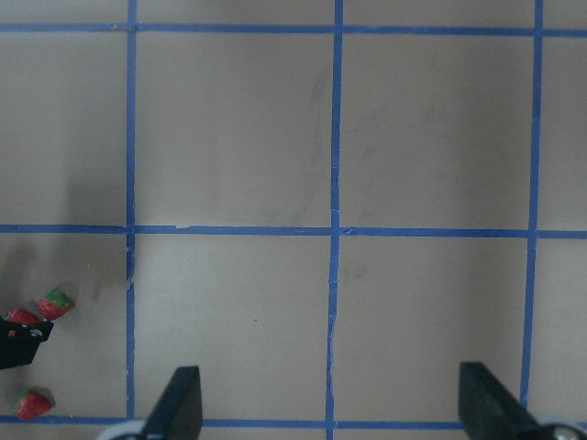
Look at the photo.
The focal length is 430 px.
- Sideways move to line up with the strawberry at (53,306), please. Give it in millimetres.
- left 289 millimeters
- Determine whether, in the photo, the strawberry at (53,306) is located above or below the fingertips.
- above
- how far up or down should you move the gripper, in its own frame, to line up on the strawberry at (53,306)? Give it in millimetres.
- down 72 millimeters
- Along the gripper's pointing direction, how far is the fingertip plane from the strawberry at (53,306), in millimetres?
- ~313 millimeters
